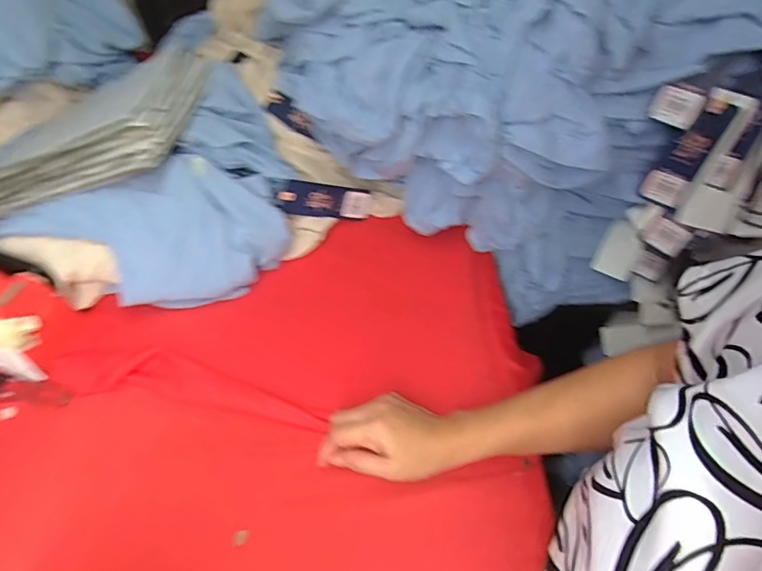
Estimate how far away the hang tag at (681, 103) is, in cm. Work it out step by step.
Edge pixels: (655, 95), (700, 112)
Actual size ≈ 4.8 cm
Apparent size = √((700 - 655)² + (112 - 95)²) = 48 px
Focal length ≈ 480 px
Depth = focal length × actual size / apparent size = 480 × 4.8 / 48 = 48.0 cm
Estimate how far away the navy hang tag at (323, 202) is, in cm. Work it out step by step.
Edge pixels: (275, 195), (371, 208)
Actual size ≈ 12.4 cm
Apparent size = √((371 - 275)² + (208 - 195)²) = 97 px
Depth = focal length × actual size / apparent size = 480 × 12.4 / 97 = 61.4 cm
